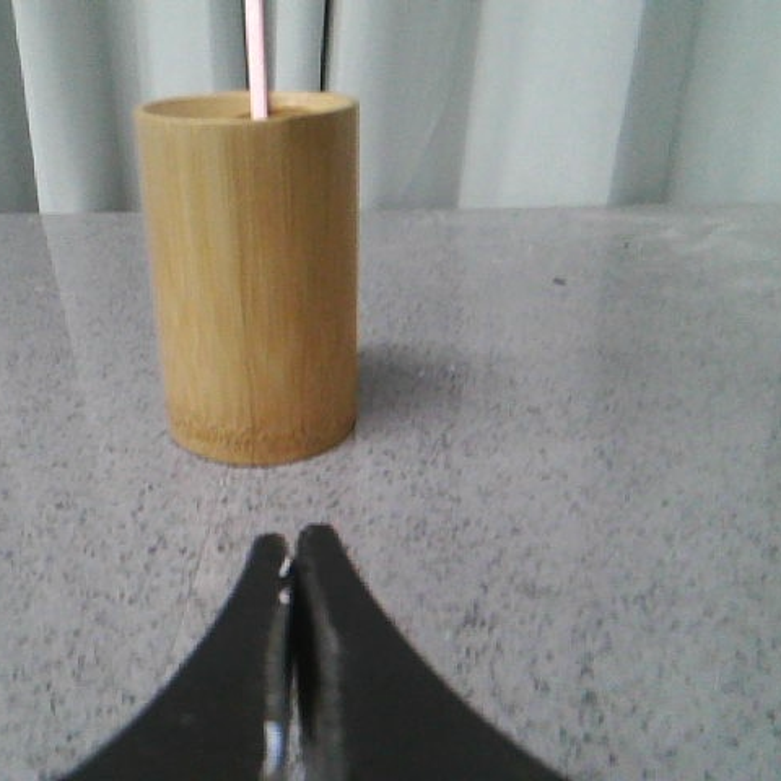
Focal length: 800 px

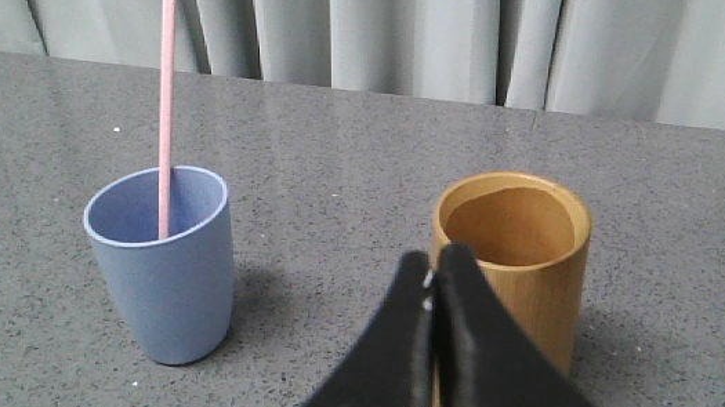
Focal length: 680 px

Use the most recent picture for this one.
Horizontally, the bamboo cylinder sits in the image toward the right.
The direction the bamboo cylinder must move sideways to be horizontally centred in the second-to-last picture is right.
